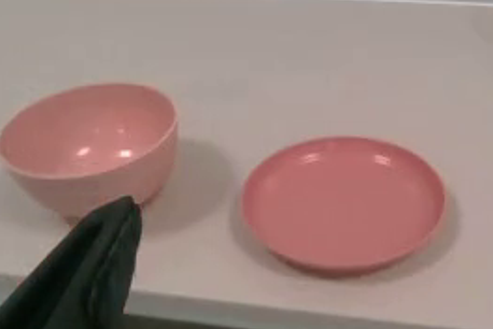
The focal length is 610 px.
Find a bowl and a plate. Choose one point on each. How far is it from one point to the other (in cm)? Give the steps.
Bowl: at (86, 144), depth ≈ 55.8 cm
Plate: at (344, 195), depth ≈ 53.0 cm
Difference in the image plane ≈ 24.0 cm
Depth difference = 55.8 − 53.0 = 2.8 cm
Straight-line distance = √(difference in the image plane² + depth difference²) = √(24.0² + 2.8²) = 24.2 cm
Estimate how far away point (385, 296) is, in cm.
44.4
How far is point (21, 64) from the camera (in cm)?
74.2
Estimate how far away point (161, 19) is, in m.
0.824
